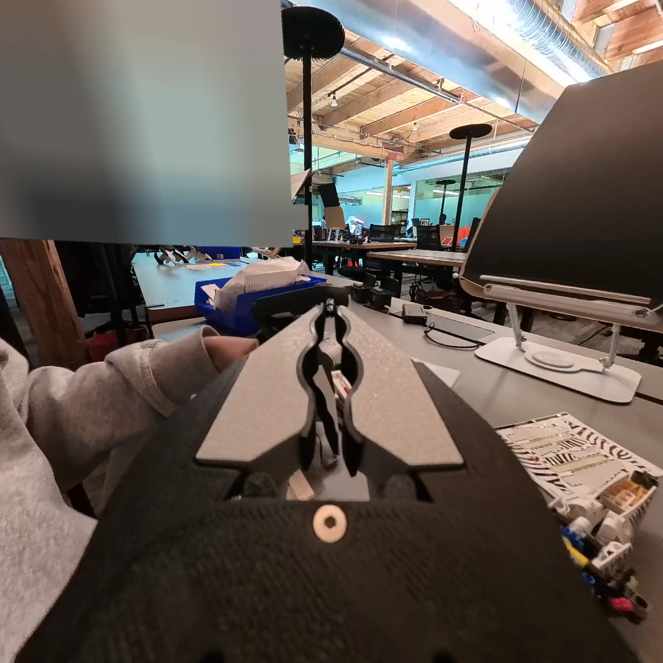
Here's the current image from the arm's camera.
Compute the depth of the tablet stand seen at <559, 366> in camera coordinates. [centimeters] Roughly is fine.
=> 49 cm
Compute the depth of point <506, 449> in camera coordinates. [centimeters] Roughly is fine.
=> 7 cm
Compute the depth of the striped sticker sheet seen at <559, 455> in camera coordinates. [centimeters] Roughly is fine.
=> 31 cm
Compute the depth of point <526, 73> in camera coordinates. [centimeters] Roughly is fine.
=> 353 cm
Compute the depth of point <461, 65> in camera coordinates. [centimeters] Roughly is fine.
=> 292 cm
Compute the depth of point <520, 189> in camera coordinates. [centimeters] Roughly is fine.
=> 51 cm
